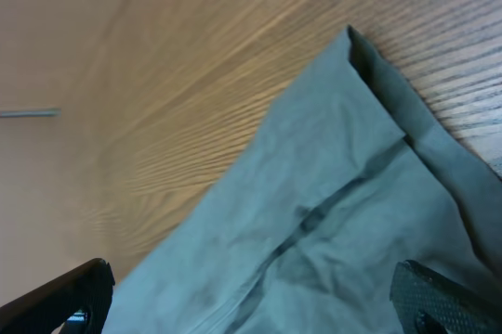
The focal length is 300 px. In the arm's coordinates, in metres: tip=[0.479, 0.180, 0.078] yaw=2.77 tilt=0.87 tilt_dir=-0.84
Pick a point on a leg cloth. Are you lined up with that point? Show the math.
Leg cloth: pixel (329, 213)
Going straight down, the gripper lands at: (360, 232)
Gap right in the image ≈ -0.016 m
Gap up in the image ≈ 0.007 m
Image right, in the arm's axes = (cos(yaw), sin(yaw)) = (cos(2.77), sin(2.77)) = (-0.932, 0.363)
Image up, in the arm's axes = (-sin(yaw), cos(yaw)) = (-0.363, -0.932)
Move = gap right × image right + gap up × image up = -0.016 × (-0.932, 0.363) + 0.007 × (-0.363, -0.932) = (0.012, -0.012) m
Target = tip + move = (0.479, 0.180) + (0.012, -0.012) = (0.491, 0.168) m
Distance to move = √(0.012² + (-0.012)²) = 0.017 m
Lined up (within 0.02 m)? 0.017 < 0.02, so yes
